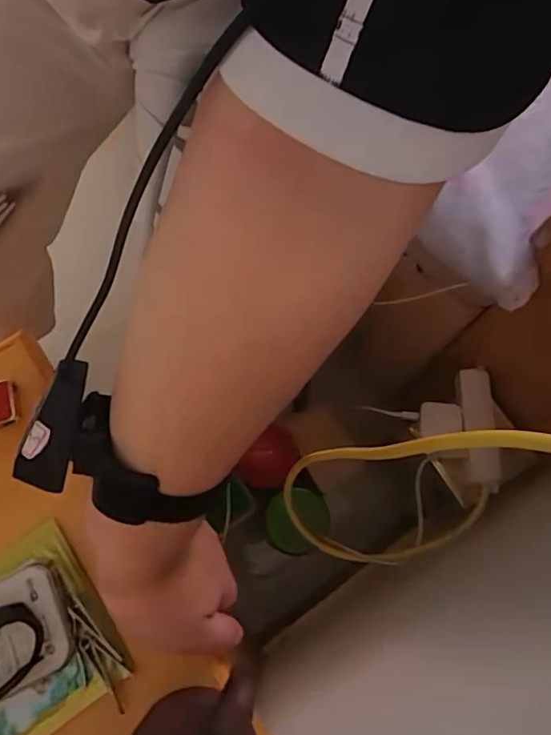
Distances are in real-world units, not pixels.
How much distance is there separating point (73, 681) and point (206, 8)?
50.2 cm

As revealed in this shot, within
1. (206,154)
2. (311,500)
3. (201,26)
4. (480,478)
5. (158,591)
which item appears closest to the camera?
(206,154)

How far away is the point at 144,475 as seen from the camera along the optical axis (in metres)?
0.287

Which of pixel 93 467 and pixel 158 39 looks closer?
pixel 93 467

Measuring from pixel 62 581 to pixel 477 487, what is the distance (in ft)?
1.331

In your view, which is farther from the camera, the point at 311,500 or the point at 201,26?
the point at 311,500

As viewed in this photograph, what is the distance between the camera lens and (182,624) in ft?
1.135

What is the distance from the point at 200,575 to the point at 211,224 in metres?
0.247

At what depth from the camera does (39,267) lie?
2.133ft

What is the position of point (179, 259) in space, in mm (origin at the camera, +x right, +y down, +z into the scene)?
(-42, -47, 233)

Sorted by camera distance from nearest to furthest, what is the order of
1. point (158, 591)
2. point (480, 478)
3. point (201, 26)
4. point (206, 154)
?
point (206, 154), point (158, 591), point (201, 26), point (480, 478)

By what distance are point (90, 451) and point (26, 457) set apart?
0.120ft

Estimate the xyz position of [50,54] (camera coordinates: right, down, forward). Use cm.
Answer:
(-21.1, -29.3, 48.2)

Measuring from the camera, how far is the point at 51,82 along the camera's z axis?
490mm

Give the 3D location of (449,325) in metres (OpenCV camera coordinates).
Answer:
(0.186, -0.046, 0.595)

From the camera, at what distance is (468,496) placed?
0.590 metres

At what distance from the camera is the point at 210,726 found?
276 millimetres

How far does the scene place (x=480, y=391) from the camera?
1.941 ft

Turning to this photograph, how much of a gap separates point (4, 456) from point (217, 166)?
0.969 feet

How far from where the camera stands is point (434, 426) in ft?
1.932

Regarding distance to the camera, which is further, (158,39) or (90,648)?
(158,39)

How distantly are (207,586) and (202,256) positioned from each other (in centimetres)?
24.0

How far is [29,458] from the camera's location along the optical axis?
0.981 ft
